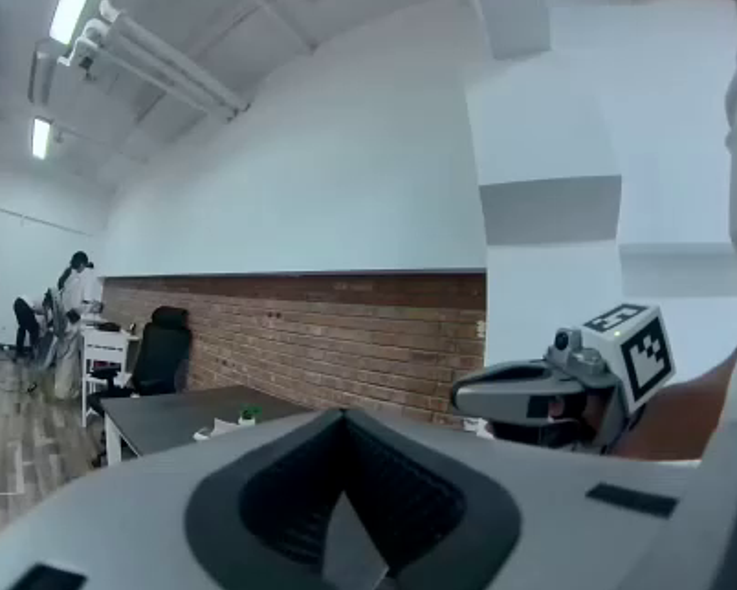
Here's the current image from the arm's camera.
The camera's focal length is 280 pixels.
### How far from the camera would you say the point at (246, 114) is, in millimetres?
1773 mm

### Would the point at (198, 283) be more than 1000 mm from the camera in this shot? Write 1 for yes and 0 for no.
1

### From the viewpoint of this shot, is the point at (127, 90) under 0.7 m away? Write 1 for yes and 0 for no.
0

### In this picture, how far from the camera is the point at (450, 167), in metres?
1.011 m

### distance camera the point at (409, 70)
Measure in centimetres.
114.6 cm

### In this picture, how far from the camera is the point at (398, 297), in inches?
47.2 in

